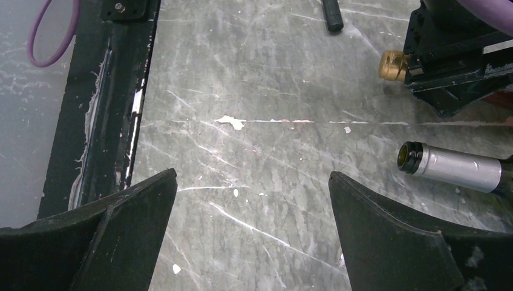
> If a gradient fades the image to black at its top edge, which of the bottle near [481, 173] or the black tool handle near [332, 13] would be dimmed more?
the black tool handle
> If the black tool handle near [332, 13] were removed, would the number of items to the right of the gripper, from the camera's view, go down?
yes
> Which of the bottle near [481, 173] or the black tool handle near [332, 13] would come nearer the other if slid rightward in the camera's view?
the black tool handle
> Would the black tool handle near [332, 13] lead if the bottle near [481, 173] and the black tool handle near [332, 13] got reeled in toward the camera together?
no
